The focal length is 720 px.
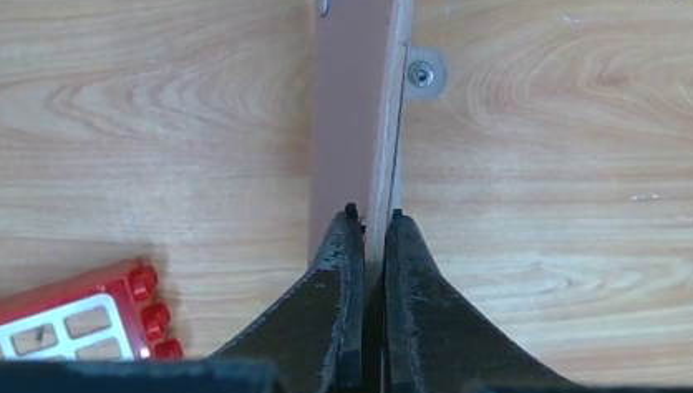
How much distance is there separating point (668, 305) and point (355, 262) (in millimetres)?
264

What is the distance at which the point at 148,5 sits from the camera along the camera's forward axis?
28.9 cm

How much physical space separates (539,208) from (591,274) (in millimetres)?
40

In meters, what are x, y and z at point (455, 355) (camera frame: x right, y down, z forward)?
(0.012, 0.017, 0.080)

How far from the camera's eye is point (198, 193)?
301mm

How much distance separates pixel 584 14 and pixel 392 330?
10.16 inches

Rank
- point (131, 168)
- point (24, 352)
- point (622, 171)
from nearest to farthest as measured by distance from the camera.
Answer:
1. point (24, 352)
2. point (131, 168)
3. point (622, 171)

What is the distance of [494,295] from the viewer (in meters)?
0.320

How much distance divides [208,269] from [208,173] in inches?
1.59

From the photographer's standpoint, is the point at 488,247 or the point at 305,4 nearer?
the point at 305,4

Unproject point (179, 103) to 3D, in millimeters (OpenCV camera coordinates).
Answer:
(-68, -38, 295)

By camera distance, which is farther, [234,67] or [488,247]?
[488,247]

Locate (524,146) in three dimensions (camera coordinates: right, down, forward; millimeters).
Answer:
(79, -22, 312)

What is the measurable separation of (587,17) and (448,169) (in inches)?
3.61

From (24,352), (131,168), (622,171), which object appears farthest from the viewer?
(622,171)

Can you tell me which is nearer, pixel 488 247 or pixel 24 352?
pixel 24 352

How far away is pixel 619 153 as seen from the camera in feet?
1.038

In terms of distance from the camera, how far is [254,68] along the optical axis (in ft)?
0.972

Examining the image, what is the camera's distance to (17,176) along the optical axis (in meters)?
0.293

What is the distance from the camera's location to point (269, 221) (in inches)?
12.03

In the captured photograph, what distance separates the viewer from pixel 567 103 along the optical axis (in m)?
0.311

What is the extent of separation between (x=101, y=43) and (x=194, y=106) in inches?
1.74

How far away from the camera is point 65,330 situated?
0.280m
